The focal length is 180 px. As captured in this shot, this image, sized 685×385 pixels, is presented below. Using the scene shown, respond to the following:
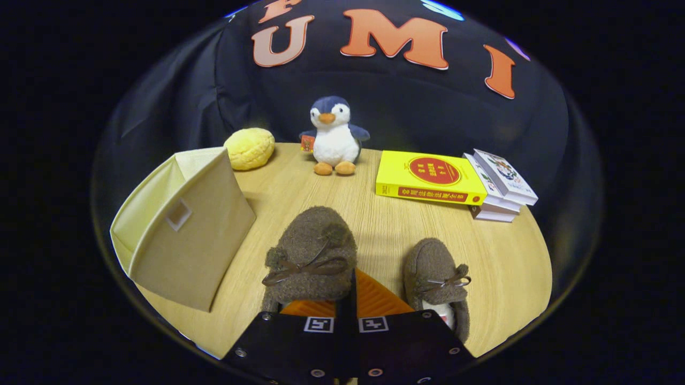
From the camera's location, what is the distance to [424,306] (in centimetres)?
15.8

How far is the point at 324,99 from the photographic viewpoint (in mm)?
355

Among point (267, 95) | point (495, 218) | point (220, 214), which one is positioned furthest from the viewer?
point (267, 95)

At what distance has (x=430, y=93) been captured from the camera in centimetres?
43.4

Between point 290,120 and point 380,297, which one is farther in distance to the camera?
point 290,120

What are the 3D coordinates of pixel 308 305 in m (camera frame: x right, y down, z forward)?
(-0.023, 0.072, 0.085)

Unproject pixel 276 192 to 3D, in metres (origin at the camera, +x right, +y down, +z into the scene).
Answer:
(-0.171, -0.021, 0.400)

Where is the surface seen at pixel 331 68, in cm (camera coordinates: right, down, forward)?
(-5.5, -53.3, 44.8)

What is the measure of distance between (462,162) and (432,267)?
0.377 metres

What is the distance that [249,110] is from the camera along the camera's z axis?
676 mm

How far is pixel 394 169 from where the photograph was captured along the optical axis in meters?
0.404

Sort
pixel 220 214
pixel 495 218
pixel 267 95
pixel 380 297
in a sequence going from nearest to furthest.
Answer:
pixel 380 297 → pixel 220 214 → pixel 495 218 → pixel 267 95

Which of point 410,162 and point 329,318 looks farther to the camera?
point 410,162

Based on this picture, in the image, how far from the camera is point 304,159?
517 millimetres

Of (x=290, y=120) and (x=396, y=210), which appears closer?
(x=396, y=210)

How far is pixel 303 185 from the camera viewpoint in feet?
1.379

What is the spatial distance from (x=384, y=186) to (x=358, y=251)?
170 mm

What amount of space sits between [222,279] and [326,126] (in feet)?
1.392

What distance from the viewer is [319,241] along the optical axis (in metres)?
0.131

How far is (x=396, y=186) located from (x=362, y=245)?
162 millimetres

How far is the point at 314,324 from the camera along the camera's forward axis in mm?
59

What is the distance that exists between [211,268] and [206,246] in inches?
1.77

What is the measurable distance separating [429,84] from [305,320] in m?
0.675
